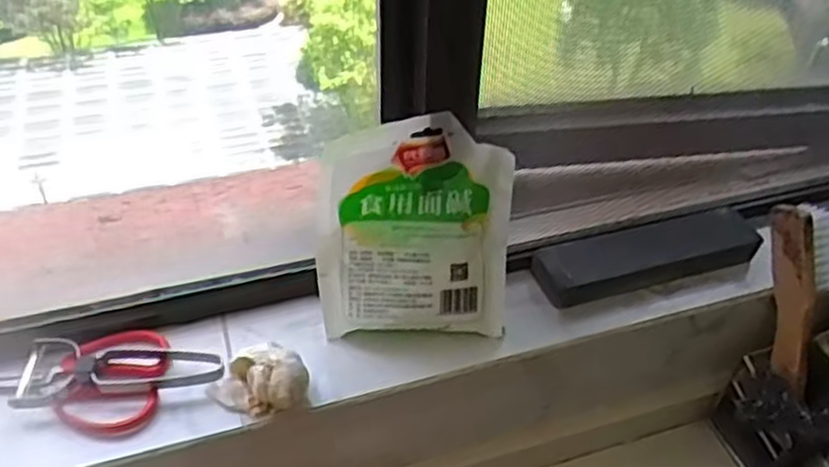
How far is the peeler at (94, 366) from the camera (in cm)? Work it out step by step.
Edge pixels: (0, 389), (224, 358)
Real span ~ 16.6 cm
Span in pixels = sqrt((224 - 0)**2 + (389 - 358)**2) = 226 px
Focal length ~ 740 px
Depth = focal length * real span / span in pixels = 740 * 16.6 / 226 = 54.4 cm
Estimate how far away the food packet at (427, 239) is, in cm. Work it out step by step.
Edge pixels: (417, 116), (417, 330)
Real span ~ 15.9 cm
Span in pixels = 330 - 116 = 214 px
Depth = focal length * real span / span in pixels = 740 * 15.9 / 214 = 55.0 cm
